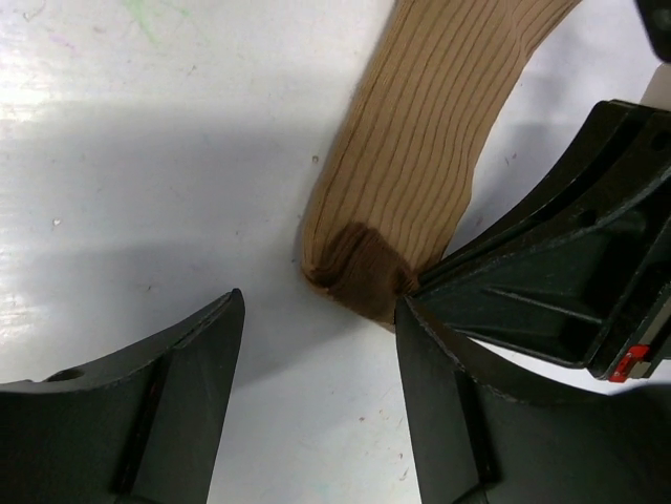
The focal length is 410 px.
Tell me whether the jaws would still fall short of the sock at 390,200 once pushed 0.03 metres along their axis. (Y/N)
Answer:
Y
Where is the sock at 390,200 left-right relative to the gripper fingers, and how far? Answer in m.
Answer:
0.029 metres right
